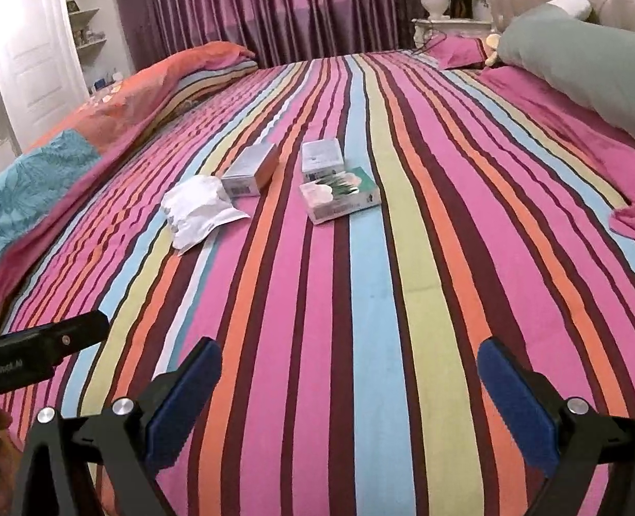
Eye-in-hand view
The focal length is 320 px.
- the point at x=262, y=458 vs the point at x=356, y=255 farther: point at x=356, y=255
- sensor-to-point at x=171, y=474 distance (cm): 16
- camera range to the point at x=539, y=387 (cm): 7
